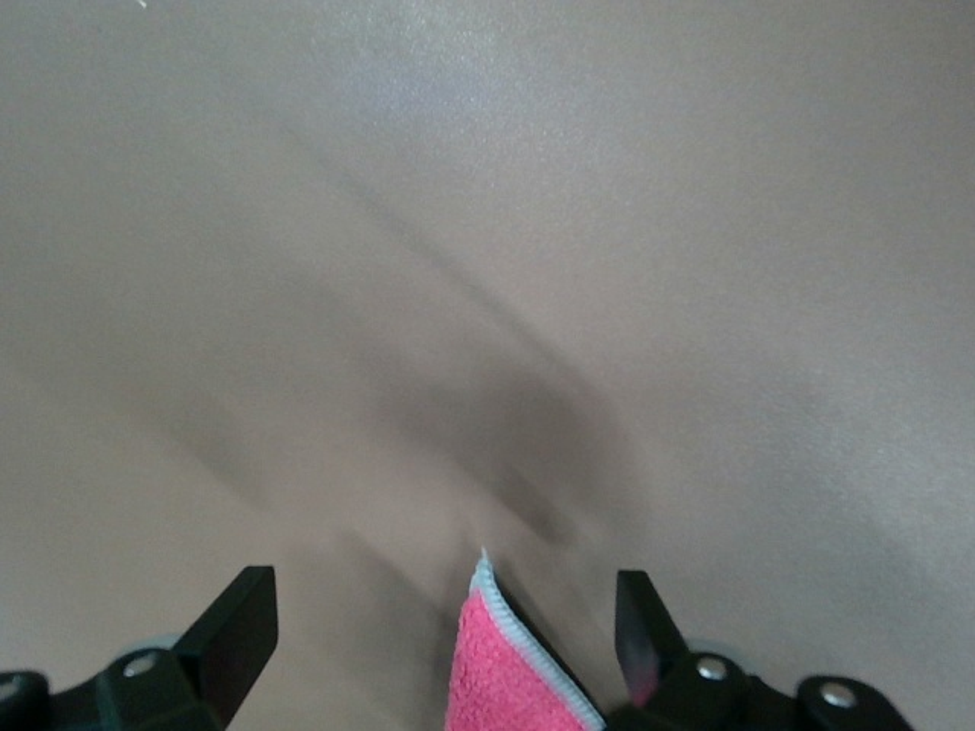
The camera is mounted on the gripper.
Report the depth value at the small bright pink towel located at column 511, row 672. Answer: 17.1 cm
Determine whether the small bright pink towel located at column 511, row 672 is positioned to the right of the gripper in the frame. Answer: yes
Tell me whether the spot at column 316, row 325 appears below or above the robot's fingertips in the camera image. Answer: above
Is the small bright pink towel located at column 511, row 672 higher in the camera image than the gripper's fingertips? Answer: no
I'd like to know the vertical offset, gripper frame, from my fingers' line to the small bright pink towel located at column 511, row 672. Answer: 3.0 cm down
